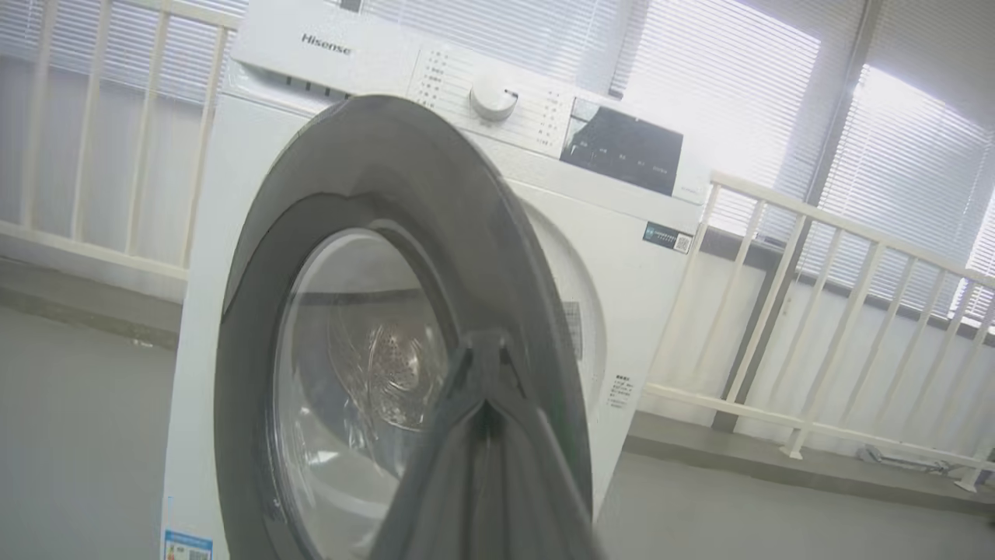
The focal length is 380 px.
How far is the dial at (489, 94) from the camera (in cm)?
42.7
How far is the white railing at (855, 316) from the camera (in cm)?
161.1
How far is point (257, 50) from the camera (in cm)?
41.7
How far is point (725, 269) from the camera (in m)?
1.54
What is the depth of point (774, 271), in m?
1.54
